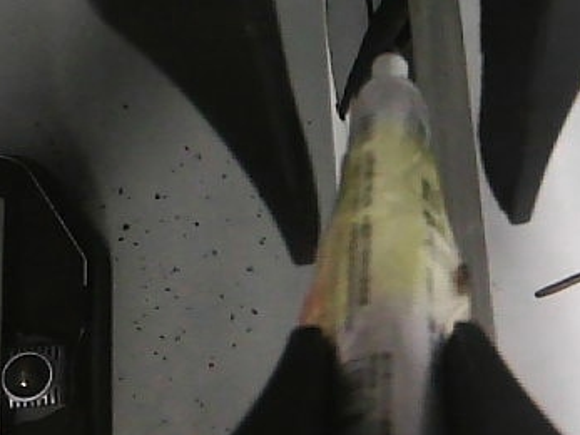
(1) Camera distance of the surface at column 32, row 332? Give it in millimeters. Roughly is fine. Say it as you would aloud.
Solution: Nine hundred fifty-seven millimetres.
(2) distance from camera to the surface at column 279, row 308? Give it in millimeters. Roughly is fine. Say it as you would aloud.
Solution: One thousand sixty-seven millimetres.
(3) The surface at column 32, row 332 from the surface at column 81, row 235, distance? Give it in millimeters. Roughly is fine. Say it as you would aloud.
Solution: One hundred forty-six millimetres.
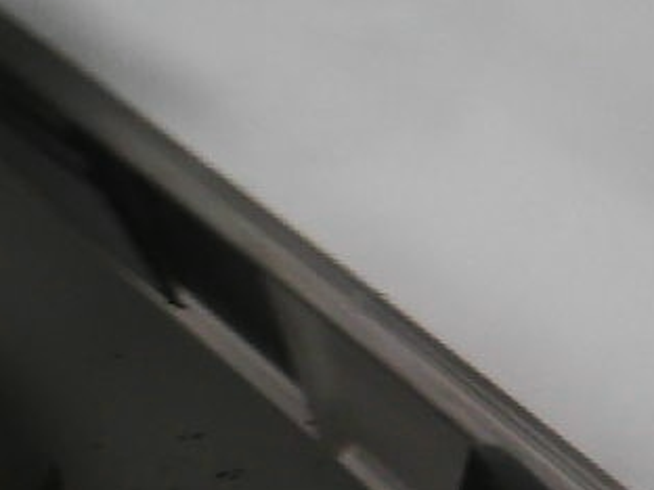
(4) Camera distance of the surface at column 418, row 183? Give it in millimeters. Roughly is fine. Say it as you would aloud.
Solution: Three hundred twelve millimetres.
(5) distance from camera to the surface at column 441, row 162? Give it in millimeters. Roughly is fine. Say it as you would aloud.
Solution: Three hundred six millimetres.
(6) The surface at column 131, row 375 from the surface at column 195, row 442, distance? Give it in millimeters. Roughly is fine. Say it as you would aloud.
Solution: One hundred seventeen millimetres.
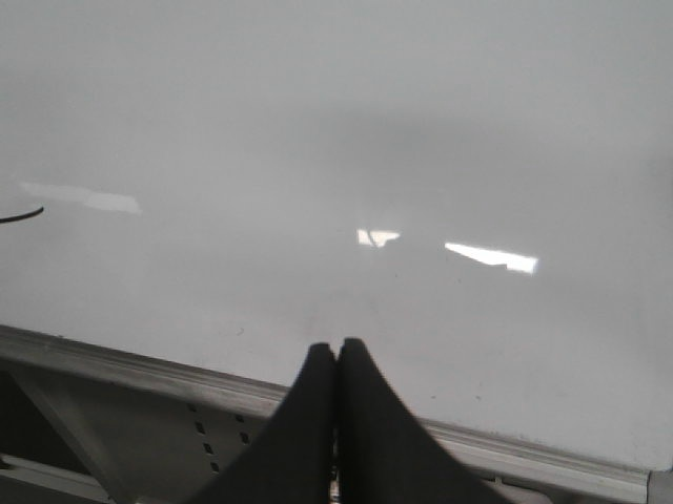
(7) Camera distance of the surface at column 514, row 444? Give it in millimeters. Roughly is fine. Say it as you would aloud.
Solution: Two hundred fifty-seven millimetres.
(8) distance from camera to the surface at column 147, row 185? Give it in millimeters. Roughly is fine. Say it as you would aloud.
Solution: Two hundred eighty-four millimetres.
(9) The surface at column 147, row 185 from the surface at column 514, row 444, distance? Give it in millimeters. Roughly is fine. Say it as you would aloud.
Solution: Two hundred thirty-four millimetres.
